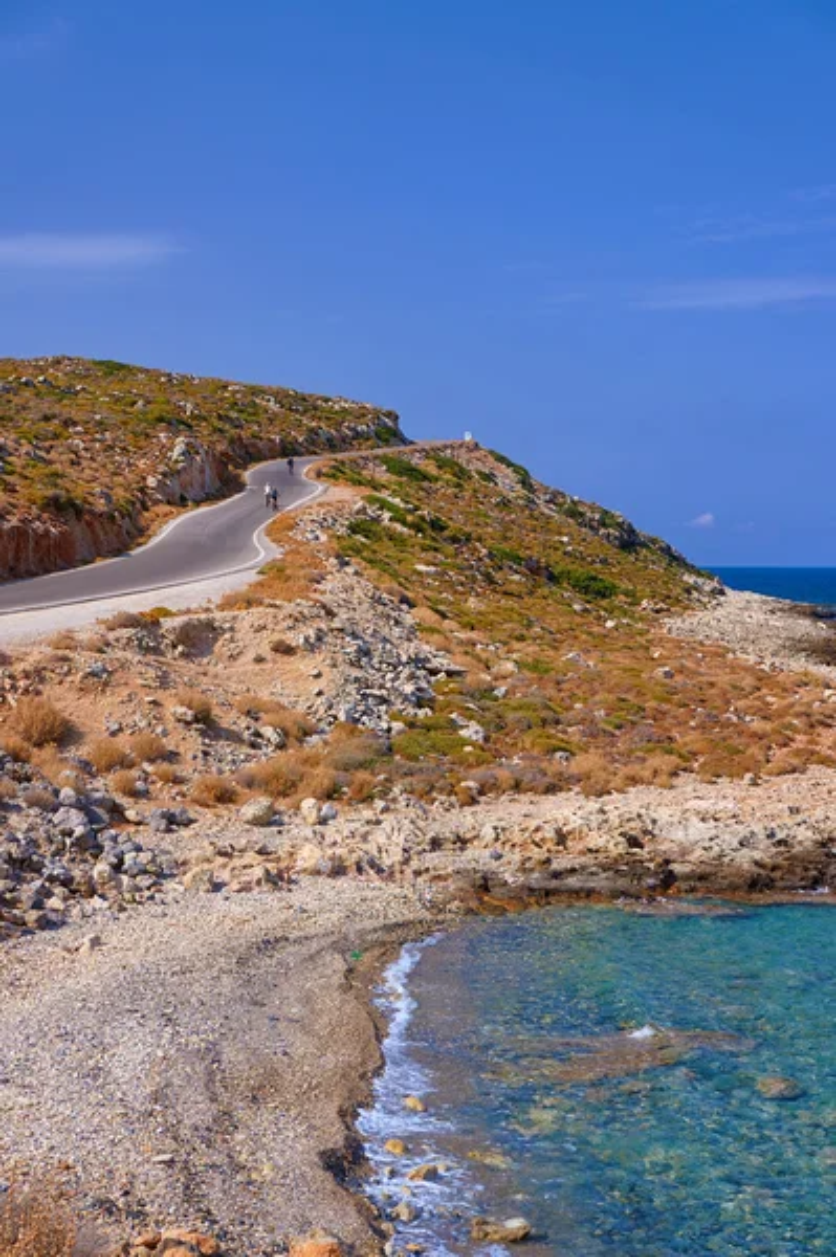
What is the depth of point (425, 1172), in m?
9.812
